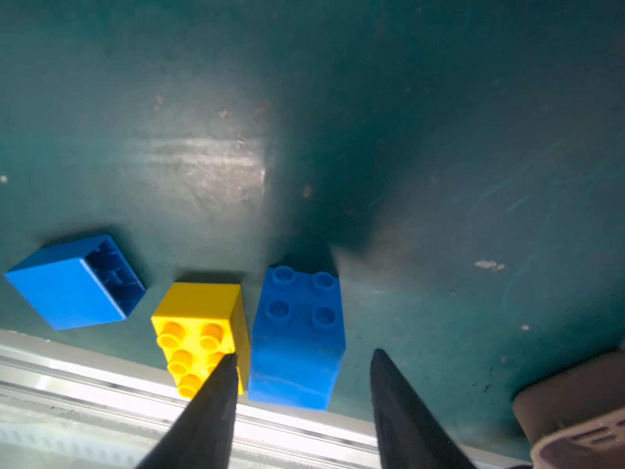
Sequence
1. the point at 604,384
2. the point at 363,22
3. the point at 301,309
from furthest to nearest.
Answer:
the point at 604,384, the point at 301,309, the point at 363,22

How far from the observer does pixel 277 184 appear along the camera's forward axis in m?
0.095

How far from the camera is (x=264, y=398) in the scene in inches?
4.14

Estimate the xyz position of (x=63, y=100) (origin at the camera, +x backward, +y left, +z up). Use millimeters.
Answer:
(-80, 82, 41)

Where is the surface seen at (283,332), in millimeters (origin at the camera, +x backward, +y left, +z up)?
(-90, 10, -30)

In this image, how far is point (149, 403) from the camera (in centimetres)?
17.2

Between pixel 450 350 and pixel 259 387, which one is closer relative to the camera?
pixel 259 387

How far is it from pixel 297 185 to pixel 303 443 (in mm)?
179

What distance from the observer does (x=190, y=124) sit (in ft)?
0.275

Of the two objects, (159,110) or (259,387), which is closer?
(159,110)

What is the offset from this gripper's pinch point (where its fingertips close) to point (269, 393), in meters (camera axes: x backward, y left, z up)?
(-0.007, 0.010, -0.011)

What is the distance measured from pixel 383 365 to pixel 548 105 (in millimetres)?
90

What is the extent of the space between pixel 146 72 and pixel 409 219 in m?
0.100

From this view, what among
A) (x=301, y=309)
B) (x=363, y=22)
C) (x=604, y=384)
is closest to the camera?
(x=363, y=22)

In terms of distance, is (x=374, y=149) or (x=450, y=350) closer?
(x=374, y=149)

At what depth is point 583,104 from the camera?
0.081 meters

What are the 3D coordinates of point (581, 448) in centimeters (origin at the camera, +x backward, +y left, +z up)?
(-17.3, -15.9, -11.9)

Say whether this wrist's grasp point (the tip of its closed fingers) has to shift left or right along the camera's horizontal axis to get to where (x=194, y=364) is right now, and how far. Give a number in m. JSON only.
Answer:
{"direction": "left", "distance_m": 0.045}

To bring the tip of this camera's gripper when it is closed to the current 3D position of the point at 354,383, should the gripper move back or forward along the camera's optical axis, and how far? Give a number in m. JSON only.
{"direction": "forward", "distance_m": 0.060}

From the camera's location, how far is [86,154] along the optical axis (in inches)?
3.50

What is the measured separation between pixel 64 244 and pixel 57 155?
3.7cm

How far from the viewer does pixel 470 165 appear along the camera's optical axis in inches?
3.58

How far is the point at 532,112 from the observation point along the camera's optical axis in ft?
0.271

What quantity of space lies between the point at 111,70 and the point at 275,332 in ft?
0.308

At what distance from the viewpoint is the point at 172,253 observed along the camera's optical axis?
110mm

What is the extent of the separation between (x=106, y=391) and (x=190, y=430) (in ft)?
0.504

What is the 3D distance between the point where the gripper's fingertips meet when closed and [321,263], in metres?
0.039
